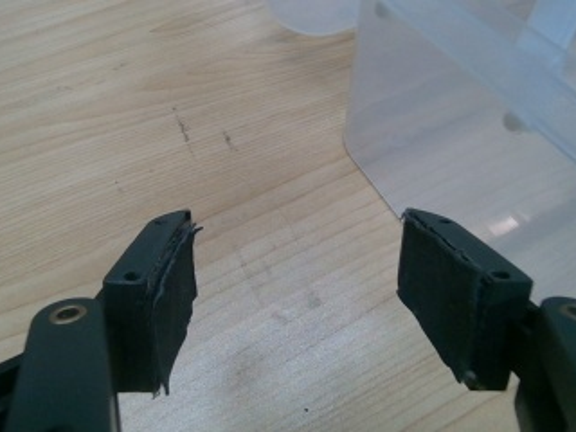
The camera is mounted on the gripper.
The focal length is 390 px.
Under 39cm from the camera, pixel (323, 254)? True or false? true
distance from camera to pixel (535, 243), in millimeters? It's 127mm away.
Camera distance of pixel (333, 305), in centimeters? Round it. 17cm or so.
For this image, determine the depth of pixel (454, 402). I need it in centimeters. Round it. About 15cm.
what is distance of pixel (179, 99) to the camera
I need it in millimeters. It's about 232mm away.
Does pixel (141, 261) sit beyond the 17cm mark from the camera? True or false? false
